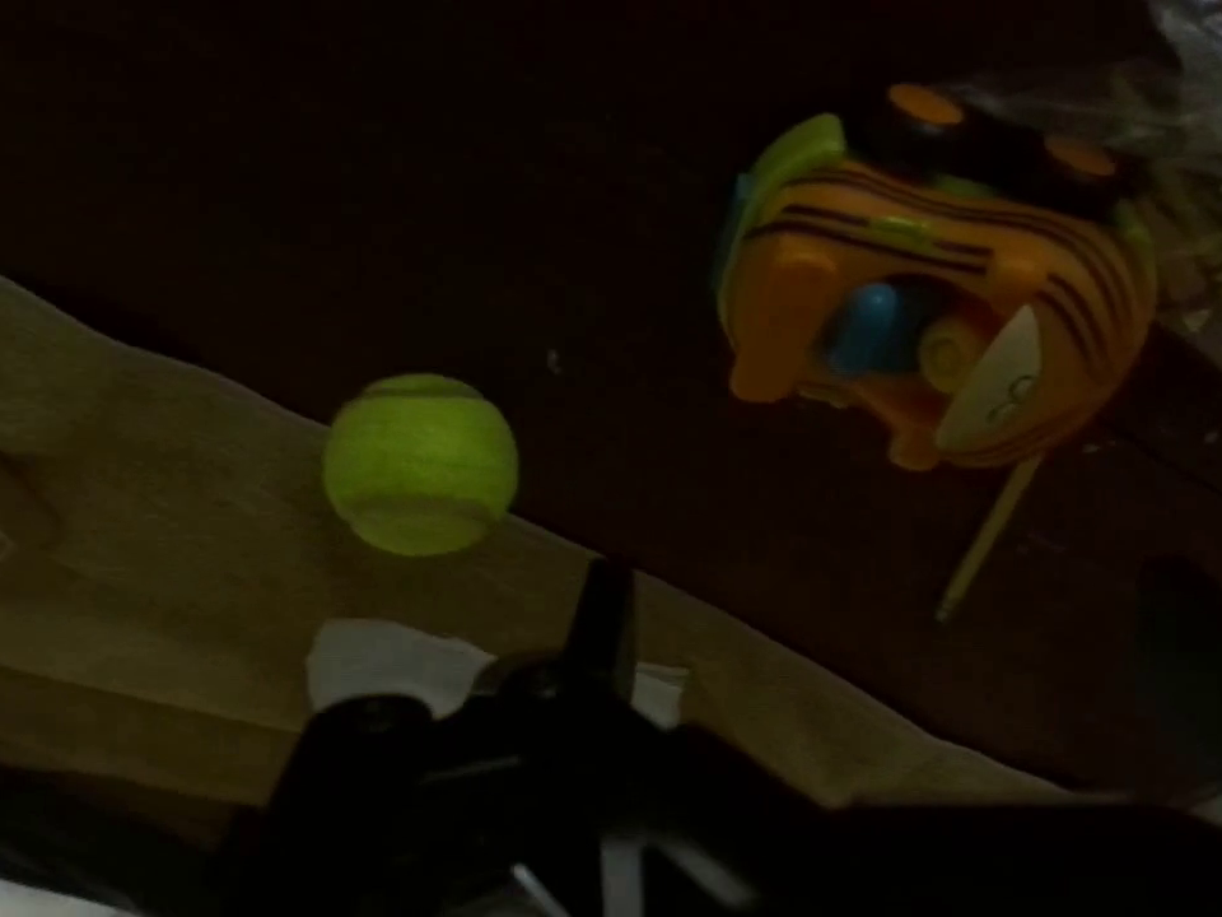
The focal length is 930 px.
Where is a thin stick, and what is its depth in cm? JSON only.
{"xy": [988, 541], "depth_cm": 36.6}
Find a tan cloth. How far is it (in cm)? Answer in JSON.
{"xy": [200, 447], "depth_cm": 35.8}
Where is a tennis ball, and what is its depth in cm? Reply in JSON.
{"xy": [421, 464], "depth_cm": 28.6}
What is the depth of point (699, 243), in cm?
28.7
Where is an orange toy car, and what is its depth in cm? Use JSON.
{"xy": [937, 222], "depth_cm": 22.7}
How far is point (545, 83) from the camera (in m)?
0.257
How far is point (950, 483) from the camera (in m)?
0.346
